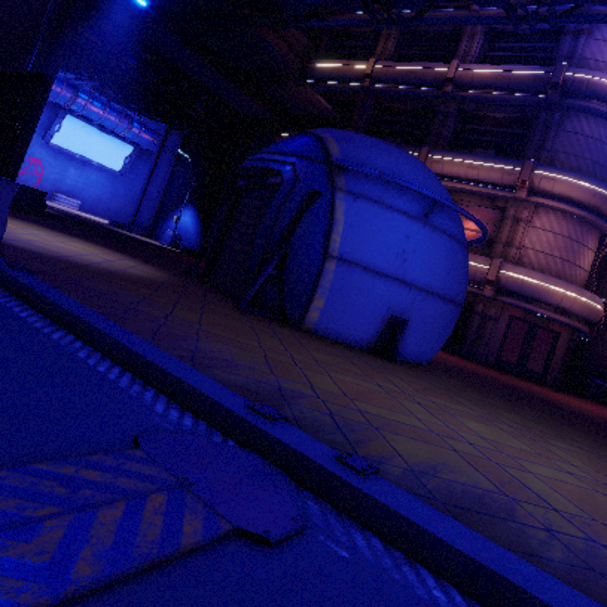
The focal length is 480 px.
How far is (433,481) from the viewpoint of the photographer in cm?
369

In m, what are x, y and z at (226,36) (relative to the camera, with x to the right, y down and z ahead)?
(-3.44, -12.05, 20.24)

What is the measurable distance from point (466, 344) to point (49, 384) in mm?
20534

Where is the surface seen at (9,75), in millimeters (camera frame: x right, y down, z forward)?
(-5124, -4016, 8050)

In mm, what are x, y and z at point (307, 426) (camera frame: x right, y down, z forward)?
(36, 950, 3932)

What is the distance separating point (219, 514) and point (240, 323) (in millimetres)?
5896

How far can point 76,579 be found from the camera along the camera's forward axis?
1.72m

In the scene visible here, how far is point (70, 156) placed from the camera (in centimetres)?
3958

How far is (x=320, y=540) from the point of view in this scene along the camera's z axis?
2548mm

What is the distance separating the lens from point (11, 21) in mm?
15849

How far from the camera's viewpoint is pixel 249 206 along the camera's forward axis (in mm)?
13072

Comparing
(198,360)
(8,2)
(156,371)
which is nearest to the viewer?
(156,371)

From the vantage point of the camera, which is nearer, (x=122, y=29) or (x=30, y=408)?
(x=30, y=408)

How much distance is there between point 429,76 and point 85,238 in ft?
61.8

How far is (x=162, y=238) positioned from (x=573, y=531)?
30.4 m

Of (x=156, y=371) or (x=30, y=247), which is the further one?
(x=30, y=247)

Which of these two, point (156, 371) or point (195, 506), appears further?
point (156, 371)

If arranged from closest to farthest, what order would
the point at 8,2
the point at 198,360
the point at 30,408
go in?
1. the point at 30,408
2. the point at 198,360
3. the point at 8,2

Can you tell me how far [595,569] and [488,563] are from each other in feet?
3.46

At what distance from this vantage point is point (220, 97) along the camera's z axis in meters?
27.0

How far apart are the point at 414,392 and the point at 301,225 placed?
4.53m

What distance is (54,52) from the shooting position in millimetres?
17613

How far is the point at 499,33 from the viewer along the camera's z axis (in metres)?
23.1
